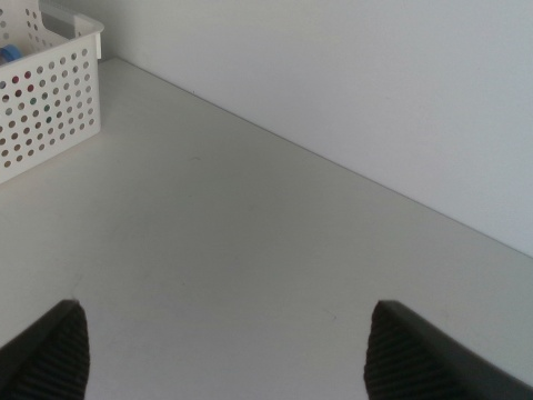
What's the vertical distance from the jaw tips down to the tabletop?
about 29.8 cm
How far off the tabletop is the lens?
about 39.9 cm
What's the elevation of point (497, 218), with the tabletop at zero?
about 3.4 cm
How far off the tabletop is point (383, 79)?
about 14.4 cm
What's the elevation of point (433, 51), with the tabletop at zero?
about 18.9 cm
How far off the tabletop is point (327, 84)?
about 11.4 cm
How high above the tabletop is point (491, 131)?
about 12.8 cm
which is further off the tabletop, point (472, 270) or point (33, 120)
point (33, 120)
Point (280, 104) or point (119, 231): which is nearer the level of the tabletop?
point (119, 231)
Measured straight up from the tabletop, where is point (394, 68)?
about 15.9 cm
